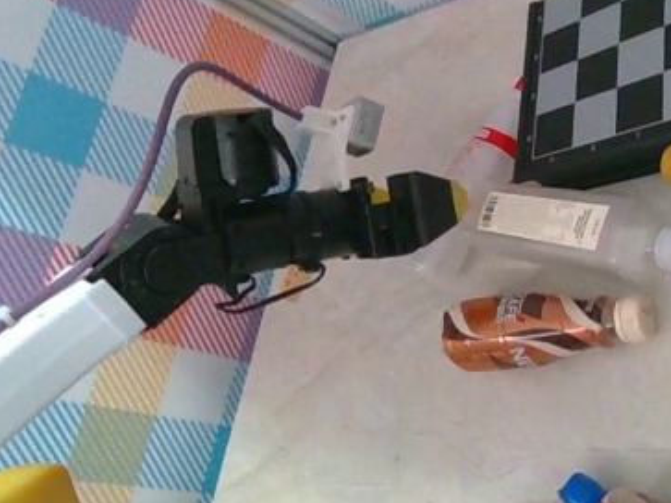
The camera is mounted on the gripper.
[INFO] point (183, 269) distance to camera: 51.3 cm
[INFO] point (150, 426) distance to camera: 94.0 cm
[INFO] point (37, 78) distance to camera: 86.5 cm
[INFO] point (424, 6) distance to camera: 89.3 cm
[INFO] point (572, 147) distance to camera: 55.1 cm
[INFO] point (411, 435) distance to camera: 66.6 cm
